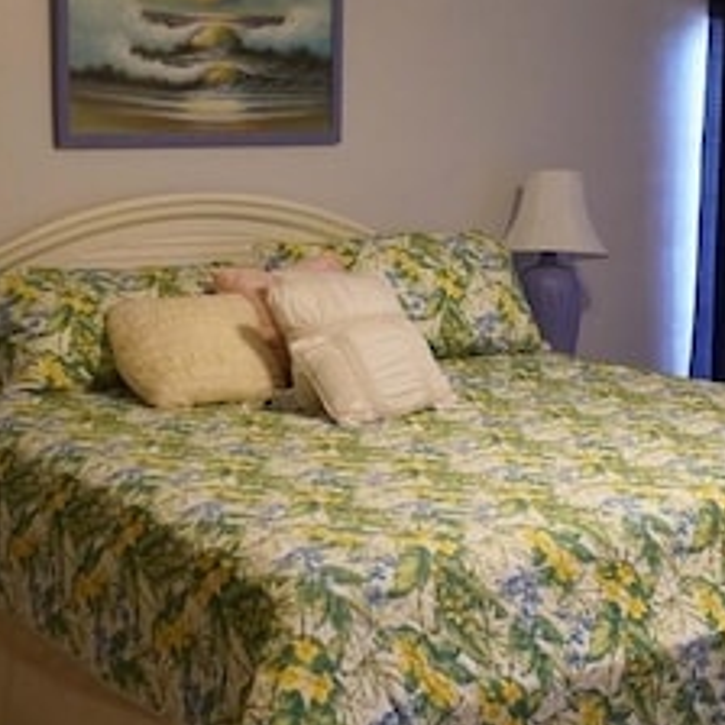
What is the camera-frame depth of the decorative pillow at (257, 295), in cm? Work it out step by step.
Edges: (341, 256), (272, 345)
Real size parallel to the image plane ≈ 27.9 cm
Size in the image = √((341 - 272)² + (345 - 256)²) = 113 px
Focal length ≈ 1340 px
Depth = focal length · real size / size in the image = 1340 · 27.9 / 113 = 330.8 cm
